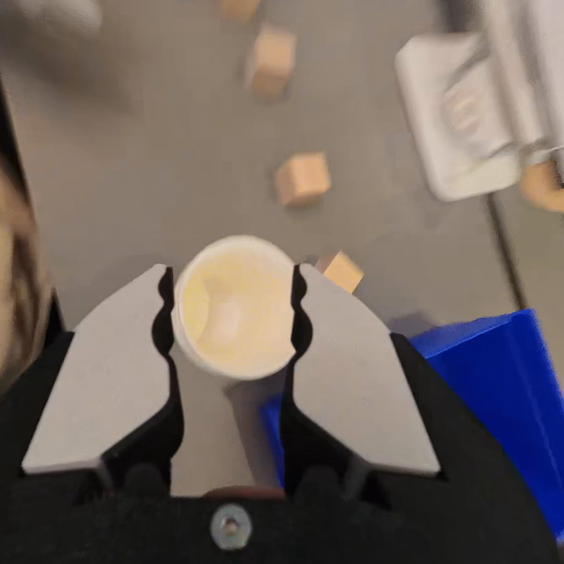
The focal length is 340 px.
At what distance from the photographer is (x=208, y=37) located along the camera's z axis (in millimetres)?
379

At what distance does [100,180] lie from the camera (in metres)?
0.308

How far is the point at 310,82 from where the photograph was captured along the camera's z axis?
434mm

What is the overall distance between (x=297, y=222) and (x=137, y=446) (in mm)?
357

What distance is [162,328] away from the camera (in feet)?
0.306

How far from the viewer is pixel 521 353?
1.337ft

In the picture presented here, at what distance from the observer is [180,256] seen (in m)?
0.333

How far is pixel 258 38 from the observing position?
0.362 meters

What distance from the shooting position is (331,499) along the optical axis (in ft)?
0.184

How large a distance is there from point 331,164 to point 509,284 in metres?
0.326

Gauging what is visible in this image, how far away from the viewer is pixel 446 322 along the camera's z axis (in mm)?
483

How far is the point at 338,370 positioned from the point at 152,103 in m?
0.363

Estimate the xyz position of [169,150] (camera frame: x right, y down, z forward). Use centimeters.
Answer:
(-12.1, -13.7, 34.3)

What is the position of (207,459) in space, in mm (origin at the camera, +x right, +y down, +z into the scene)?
(-74, 172, 315)

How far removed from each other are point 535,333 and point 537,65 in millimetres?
265

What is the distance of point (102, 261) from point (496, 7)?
0.452 m

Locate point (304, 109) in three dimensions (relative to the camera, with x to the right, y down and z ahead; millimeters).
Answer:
(22, -208, 425)

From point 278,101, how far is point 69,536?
0.445 metres
